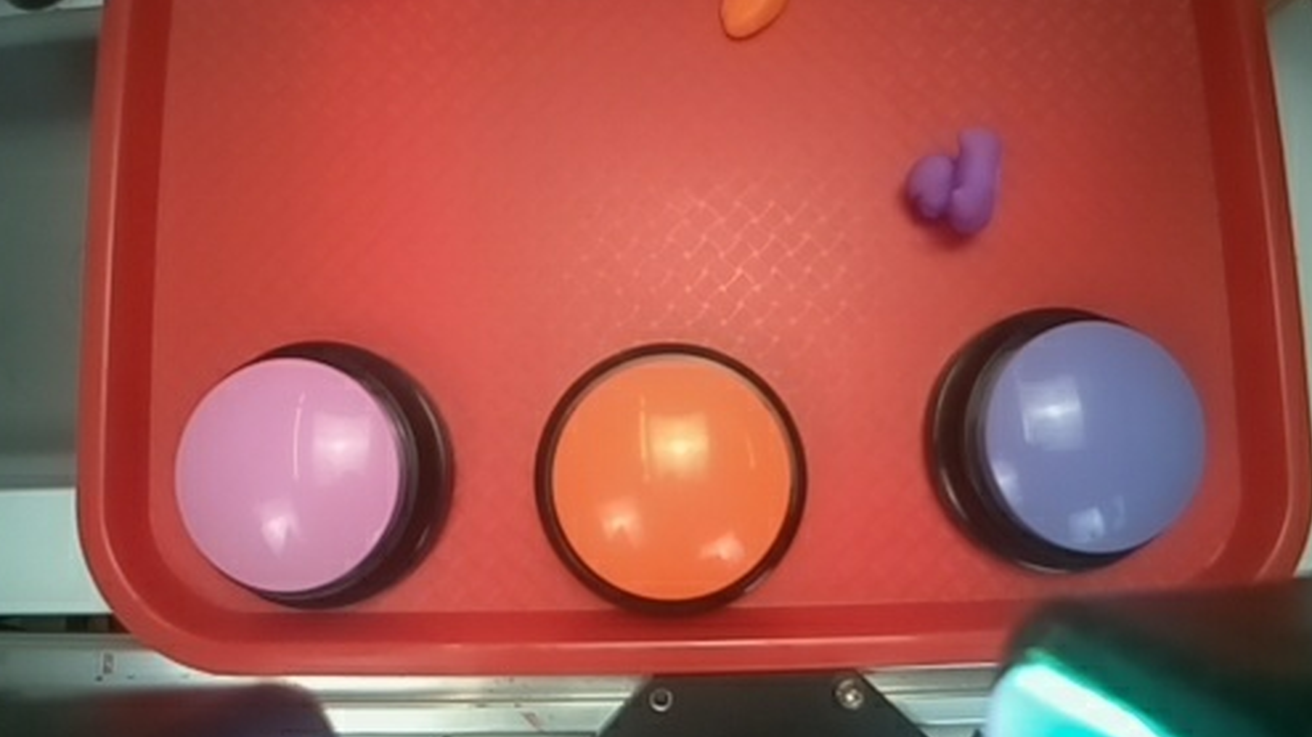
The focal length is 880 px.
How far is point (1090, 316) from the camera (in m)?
0.284
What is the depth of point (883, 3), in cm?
30.5
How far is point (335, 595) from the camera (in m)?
0.270
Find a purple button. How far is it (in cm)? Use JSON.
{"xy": [1088, 412], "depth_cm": 25.9}
